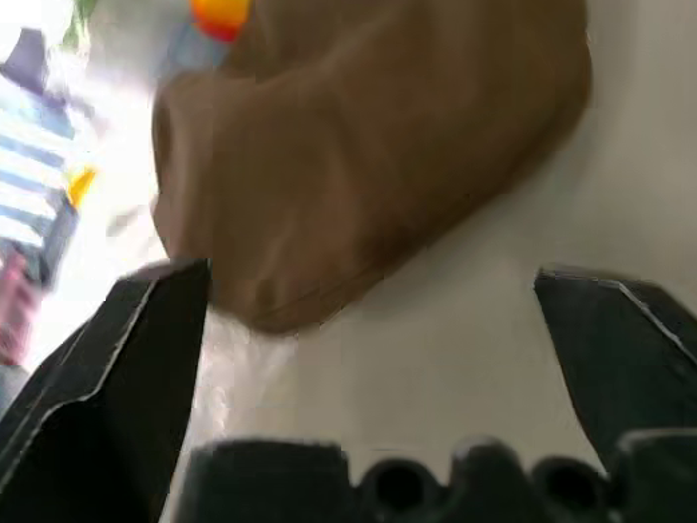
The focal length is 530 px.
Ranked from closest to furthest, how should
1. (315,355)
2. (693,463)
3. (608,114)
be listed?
(693,463), (608,114), (315,355)

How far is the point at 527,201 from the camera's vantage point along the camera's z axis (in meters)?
0.14

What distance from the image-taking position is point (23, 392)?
6.0 cm

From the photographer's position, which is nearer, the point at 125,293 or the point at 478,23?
the point at 125,293

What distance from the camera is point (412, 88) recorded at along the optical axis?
0.16 metres

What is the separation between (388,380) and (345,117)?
0.274 ft

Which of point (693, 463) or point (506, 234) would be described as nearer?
point (693, 463)

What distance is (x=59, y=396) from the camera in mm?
58

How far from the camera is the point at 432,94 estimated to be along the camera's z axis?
153mm

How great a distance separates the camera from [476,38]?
15.1 centimetres

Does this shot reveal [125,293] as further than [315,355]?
No

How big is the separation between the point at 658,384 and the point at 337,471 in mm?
45

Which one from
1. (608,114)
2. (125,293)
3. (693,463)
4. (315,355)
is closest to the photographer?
(693,463)

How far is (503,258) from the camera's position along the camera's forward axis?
0.453 feet

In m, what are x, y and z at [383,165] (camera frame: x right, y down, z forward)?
(0.010, -0.029, 0.159)

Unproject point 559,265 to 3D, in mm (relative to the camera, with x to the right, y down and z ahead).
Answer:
(49, 1, 123)

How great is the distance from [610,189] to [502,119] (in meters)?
0.04

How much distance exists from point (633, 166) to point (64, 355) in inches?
4.69

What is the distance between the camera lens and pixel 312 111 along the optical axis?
178mm

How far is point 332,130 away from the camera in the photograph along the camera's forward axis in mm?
172

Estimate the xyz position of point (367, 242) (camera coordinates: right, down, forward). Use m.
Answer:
(0.006, -0.006, 0.165)

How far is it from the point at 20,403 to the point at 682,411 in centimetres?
8.0

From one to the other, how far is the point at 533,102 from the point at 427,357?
0.07 metres
